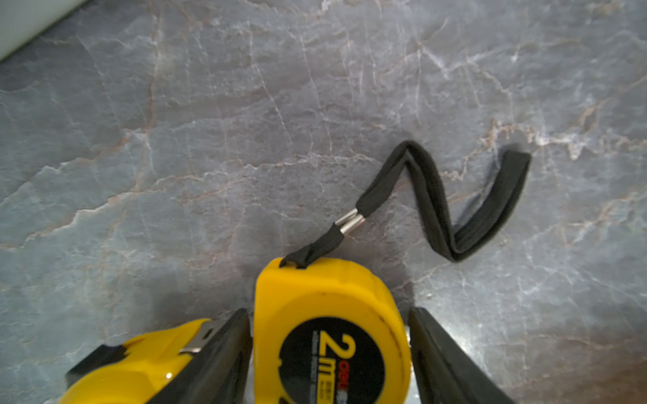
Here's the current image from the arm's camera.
**Question:** Tell me the distance from the viewpoint to the spot at (351, 311).
**Answer:** about 7.1 cm

**Question:** Which of the spot at (402, 357) and the spot at (244, 187) is at the greater distance from the camera?
**Answer:** the spot at (244, 187)

**Question:** Camera-to-spot at (87, 123) range?
**Answer:** about 9.3 cm

**Question:** Tell me the distance from the camera to the spot at (132, 346).
**Answer:** about 8.9 cm

